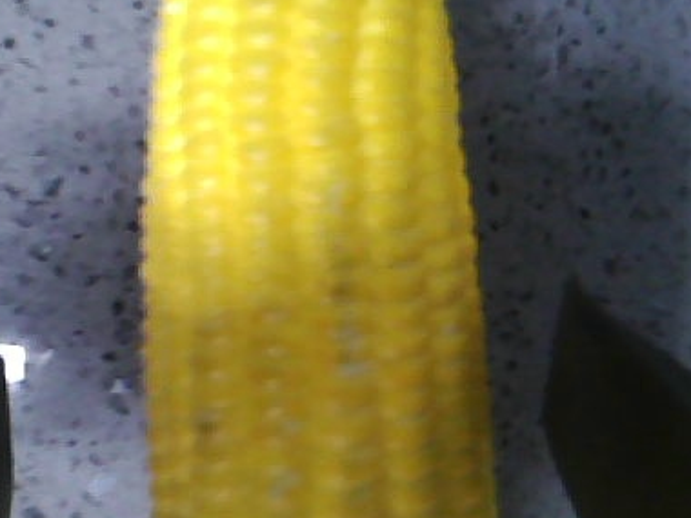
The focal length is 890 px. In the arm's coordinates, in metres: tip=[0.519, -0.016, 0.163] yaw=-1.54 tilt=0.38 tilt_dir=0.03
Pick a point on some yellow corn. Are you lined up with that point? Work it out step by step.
Yellow corn: pixel (320, 424)
Where the gripper would land: (279, 384)
Gap right in the picture ≈ 0.005 m
Gap up in the picture ≈ -0.003 m
Picture right, in the arm's axes = (cos(yaw), sin(yaw)) = (cos(-1.54), sin(-1.54)) = (0.031, -1.000)
Picture up, in the arm's axes = (-sin(yaw), cos(yaw)) = (1.000, 0.031)
Move = gap right × picture right + gap up × picture up = 0.005 × (0.031, -1.000) + (-0.003) × (1.000, 0.031) = (-0.003, -0.005) m
Target = tip + move = (0.519, -0.016) + (-0.003, -0.005) = (0.516, -0.021) m
Distance to move = √((-0.003)² + (-0.005)²) = 0.006 m
Lined up (within 0.02 m)? 0.006 < 0.02, so yes
